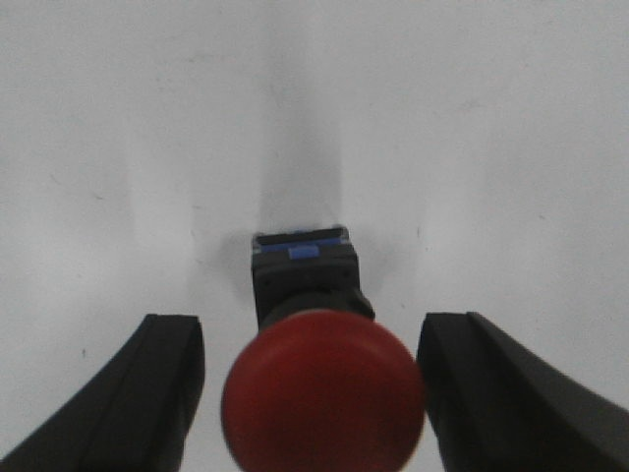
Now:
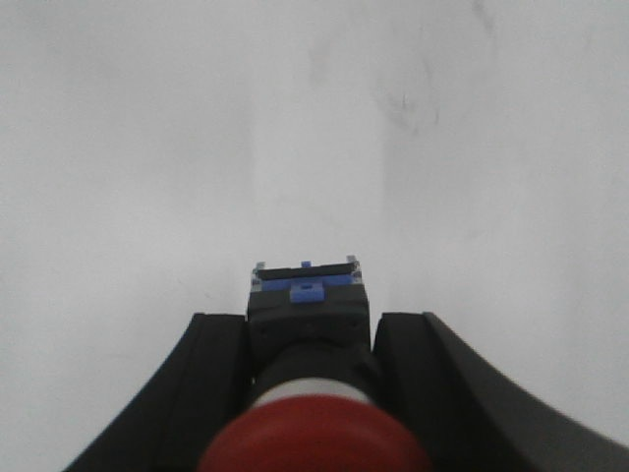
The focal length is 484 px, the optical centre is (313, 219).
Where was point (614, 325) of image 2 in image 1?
[622, 228]
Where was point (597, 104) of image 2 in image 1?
out of view
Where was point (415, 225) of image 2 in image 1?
[387, 106]
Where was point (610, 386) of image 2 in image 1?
[609, 298]
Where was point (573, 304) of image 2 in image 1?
[577, 204]
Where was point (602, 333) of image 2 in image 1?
[607, 238]
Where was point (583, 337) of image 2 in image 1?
[584, 243]
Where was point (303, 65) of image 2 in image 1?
out of view
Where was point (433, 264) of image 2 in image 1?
[410, 157]
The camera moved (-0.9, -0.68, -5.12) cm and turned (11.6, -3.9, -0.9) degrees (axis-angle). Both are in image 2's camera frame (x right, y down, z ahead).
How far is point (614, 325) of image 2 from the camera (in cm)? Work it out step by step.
Match in image 1: (622, 228)
Lens distortion: small
Corrected for the turn = (622, 228) rotated by (-11.6, 3.9, 0.9) degrees = (679, 336)
Disparity in x = 679 - 614 = 65 px
Pixels from centre = 679 - 313 = 366 px
Depth = (focal length * move right - pixels from centre * move ahead) / disparity = (484 * (-0.9) - 366 * (-5.12)) / 65 = (-435.6 - (-1873.92)) / 65 = 1438.32 / 65 = 22.1 cm
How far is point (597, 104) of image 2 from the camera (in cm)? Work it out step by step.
Match in image 1: out of view, so can't triangulate
Depth ~ 21.2 cm
